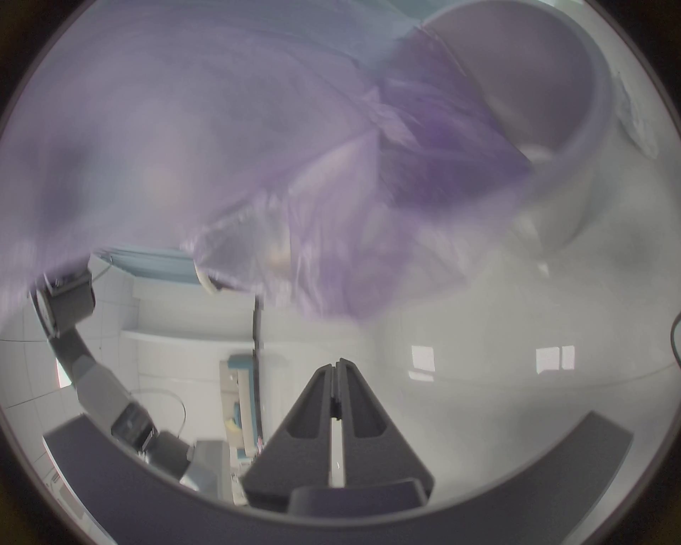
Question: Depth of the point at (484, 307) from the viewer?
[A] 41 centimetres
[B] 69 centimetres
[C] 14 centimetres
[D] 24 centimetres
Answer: [D]

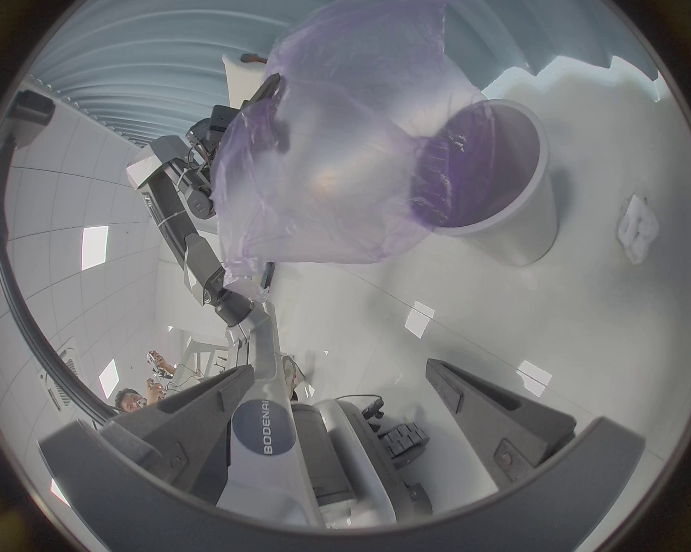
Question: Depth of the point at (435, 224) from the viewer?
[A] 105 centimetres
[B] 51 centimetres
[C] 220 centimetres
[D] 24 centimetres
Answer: [D]

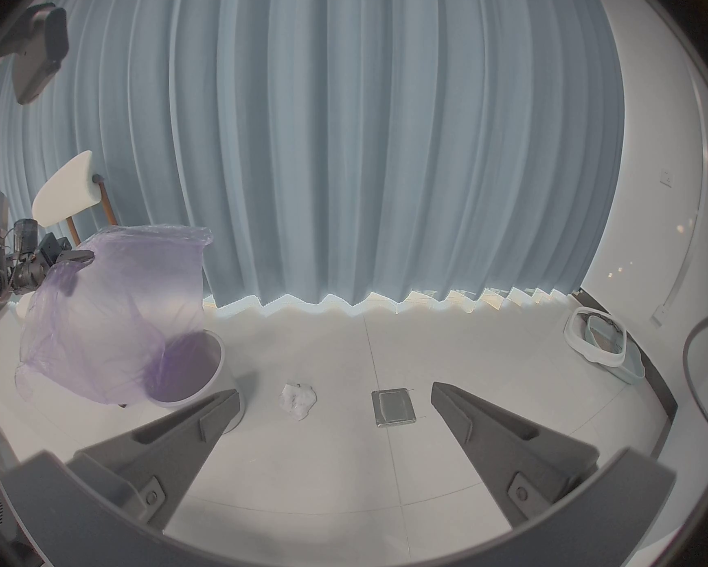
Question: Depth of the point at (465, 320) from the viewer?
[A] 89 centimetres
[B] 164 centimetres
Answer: [A]

